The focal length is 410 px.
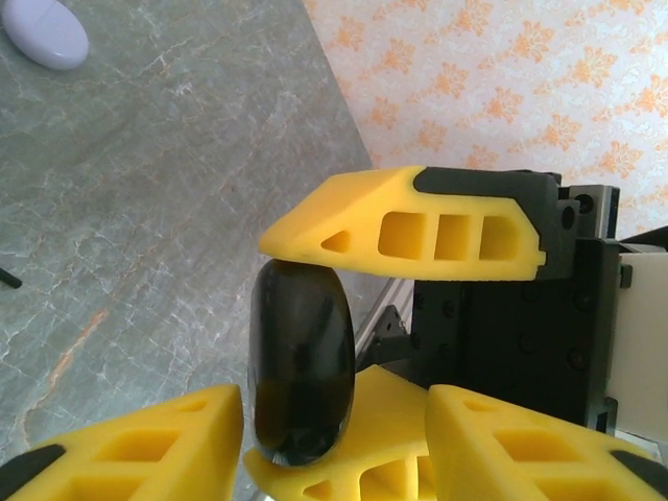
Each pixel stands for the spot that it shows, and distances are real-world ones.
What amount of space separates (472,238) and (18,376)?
10.01 inches

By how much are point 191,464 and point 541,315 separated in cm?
10.1

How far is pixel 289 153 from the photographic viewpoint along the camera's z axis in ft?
1.656

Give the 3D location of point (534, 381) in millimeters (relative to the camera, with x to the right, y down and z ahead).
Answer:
(61, 38, 120)

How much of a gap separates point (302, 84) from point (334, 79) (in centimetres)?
11.1

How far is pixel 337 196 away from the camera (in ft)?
0.310

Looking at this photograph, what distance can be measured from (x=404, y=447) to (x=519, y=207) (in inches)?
2.46

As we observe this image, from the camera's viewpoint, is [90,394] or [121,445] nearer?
[121,445]

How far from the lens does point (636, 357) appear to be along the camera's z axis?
4.23 inches

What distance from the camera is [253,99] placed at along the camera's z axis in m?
0.472

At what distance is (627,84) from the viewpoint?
0.574 m

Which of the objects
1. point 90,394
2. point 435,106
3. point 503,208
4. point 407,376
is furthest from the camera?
point 435,106

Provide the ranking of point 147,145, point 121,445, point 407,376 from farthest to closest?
point 147,145, point 407,376, point 121,445

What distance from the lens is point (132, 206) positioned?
31.1 centimetres

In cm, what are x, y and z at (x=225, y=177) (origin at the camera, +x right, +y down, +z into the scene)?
(-10.1, -7.2, 40.2)

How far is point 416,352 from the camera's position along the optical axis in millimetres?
159

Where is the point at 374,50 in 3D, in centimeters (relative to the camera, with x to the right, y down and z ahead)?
(7.6, -33.7, 68.5)

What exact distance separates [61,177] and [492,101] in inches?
23.92

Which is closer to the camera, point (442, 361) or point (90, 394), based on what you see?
point (442, 361)

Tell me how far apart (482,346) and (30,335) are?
0.804 feet

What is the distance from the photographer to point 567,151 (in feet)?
2.092

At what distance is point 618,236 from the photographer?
65.6 centimetres

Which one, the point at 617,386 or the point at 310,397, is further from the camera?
the point at 617,386
